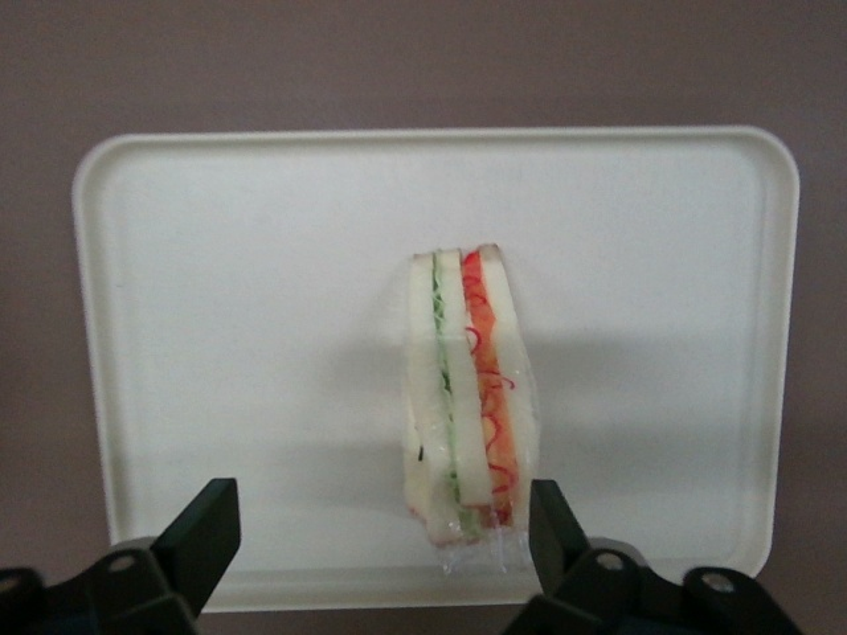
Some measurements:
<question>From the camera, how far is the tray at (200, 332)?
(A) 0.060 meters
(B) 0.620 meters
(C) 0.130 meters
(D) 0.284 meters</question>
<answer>D</answer>
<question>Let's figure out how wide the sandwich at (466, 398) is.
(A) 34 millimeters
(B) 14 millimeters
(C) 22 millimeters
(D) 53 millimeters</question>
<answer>D</answer>
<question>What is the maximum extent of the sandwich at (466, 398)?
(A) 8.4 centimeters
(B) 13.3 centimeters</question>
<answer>B</answer>
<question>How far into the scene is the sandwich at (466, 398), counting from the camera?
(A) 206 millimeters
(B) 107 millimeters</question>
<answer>A</answer>
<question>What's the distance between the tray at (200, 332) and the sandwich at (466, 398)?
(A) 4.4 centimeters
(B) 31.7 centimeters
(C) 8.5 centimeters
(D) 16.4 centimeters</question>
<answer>D</answer>
